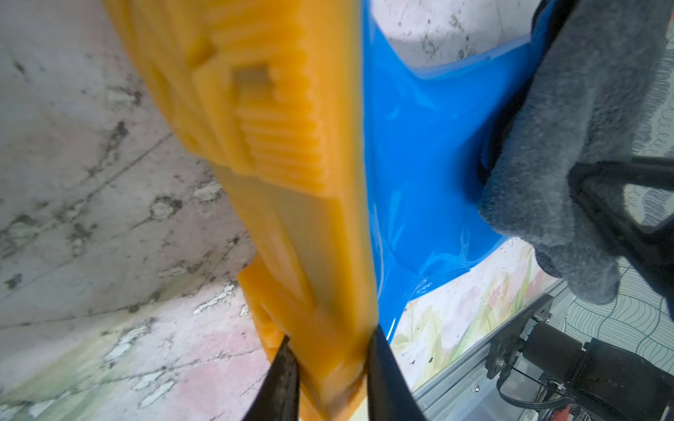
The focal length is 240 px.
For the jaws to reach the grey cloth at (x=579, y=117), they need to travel 0.108 metres right, 0.074 metres up and 0.045 metres forward.
